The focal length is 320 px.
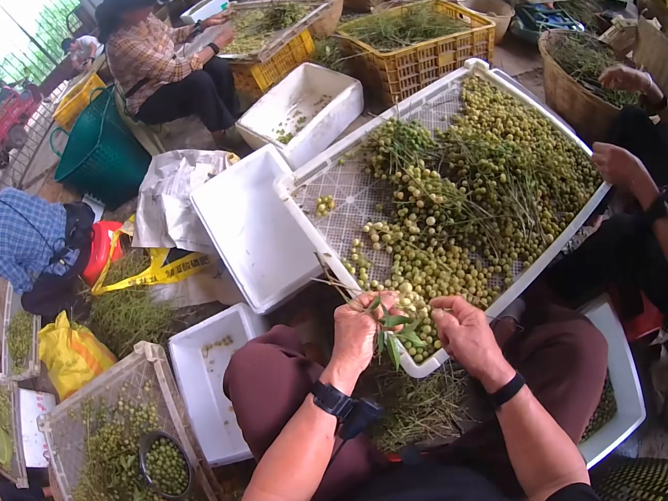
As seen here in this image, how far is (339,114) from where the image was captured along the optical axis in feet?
3.78

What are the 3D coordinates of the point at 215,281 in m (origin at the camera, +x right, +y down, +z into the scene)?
(-0.437, 0.115, 1.110)

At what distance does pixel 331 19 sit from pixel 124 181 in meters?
1.51

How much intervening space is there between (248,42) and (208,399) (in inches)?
60.26

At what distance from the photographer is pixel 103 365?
0.91m

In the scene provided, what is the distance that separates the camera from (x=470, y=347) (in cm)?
39.8

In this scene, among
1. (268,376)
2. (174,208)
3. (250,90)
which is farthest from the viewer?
(250,90)

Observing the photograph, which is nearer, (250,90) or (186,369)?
(186,369)

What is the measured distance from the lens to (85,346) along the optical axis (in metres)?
0.88

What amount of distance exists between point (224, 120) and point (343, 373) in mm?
1218

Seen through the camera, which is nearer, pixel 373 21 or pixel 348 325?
pixel 348 325

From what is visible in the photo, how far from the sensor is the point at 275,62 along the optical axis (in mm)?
1318

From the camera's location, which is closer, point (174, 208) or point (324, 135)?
point (174, 208)

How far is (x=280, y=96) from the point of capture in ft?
4.06

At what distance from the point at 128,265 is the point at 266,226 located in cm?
58.8

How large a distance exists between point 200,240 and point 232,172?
269 millimetres

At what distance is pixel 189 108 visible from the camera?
1238 mm

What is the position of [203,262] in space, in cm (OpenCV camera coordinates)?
(-49.5, 4.2, 113.0)

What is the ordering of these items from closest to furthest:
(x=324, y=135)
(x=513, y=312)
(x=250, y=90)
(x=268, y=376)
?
(x=268, y=376) < (x=513, y=312) < (x=324, y=135) < (x=250, y=90)

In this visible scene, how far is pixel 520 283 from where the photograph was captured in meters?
0.60

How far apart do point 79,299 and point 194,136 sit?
40.38 inches

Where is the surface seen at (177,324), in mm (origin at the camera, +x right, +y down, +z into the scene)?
(-582, 275, 1048)

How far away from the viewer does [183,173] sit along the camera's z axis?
38.77 inches
